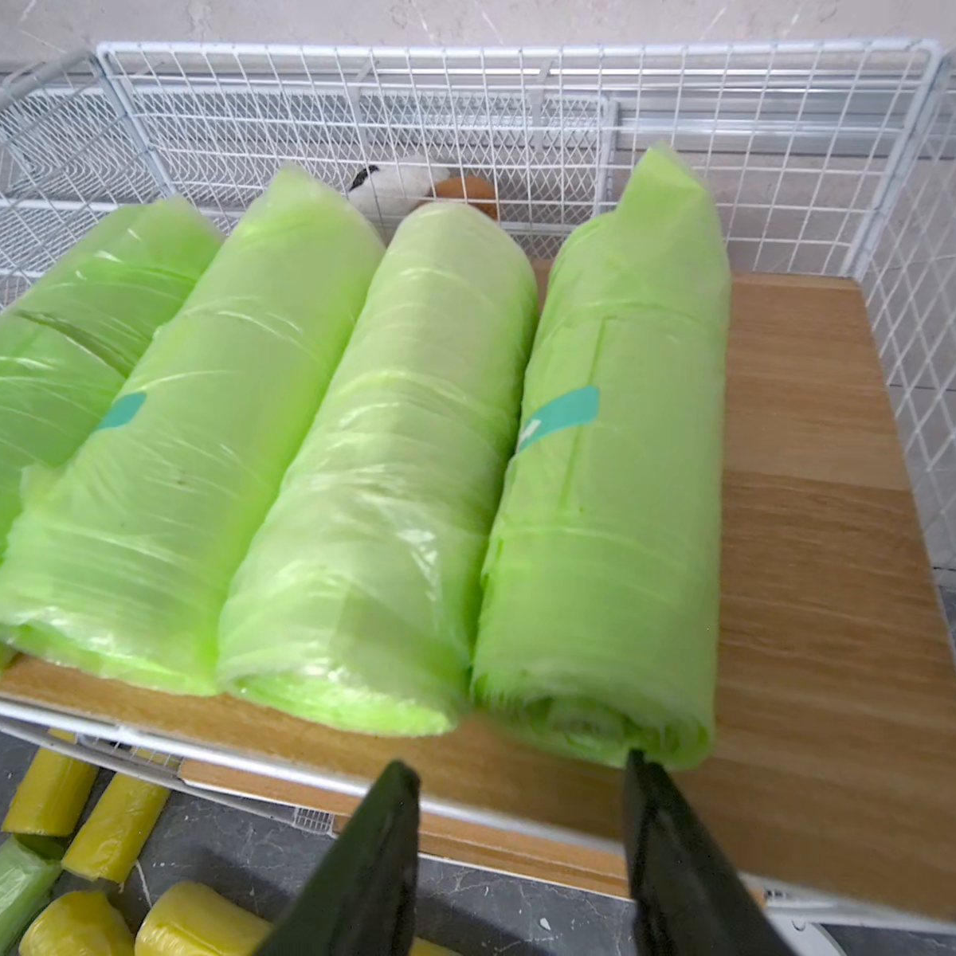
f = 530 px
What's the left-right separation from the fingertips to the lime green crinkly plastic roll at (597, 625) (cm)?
right: 1.0

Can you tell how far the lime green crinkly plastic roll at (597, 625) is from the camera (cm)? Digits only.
8.6

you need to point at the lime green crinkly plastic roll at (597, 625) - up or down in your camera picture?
up

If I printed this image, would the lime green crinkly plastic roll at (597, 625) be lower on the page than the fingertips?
no

